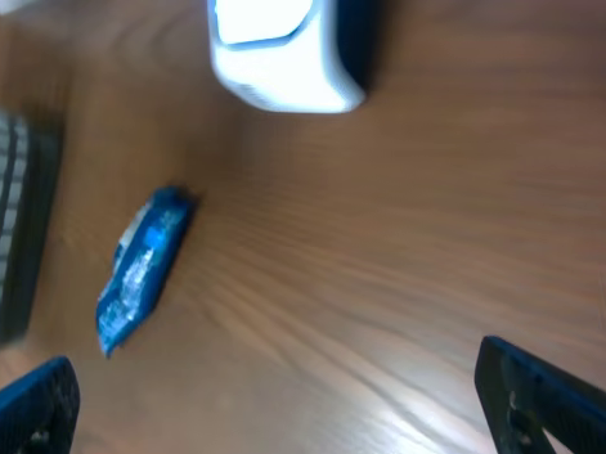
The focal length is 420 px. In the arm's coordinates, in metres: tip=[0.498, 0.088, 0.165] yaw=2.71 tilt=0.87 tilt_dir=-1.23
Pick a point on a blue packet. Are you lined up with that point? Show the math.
Blue packet: pixel (153, 237)
Where the gripper would land if it went straight down: (467, 333)
Gap right in the image ≈ -0.245 m
Gap up in the image ≈ 0.069 m
Image right, in the arm's axes = (cos(yaw), sin(yaw)) = (cos(2.71), sin(2.71)) = (-0.908, 0.418)
Image up, in the arm's axes = (-sin(yaw), cos(yaw)) = (-0.418, -0.908)
Move = gap right · image right + gap up · image up = -0.245 · (-0.908, 0.418) + 0.069 · (-0.418, -0.908) = (0.194, -0.165) m
Target = tip + move = (0.498, 0.088) + (0.194, -0.165) = (0.692, -0.077) m
Length of the move = √(0.194² + (-0.165)²) = 0.255 m
Lined up (within 0.02 m)? 0.255 ≥ 0.02, so no
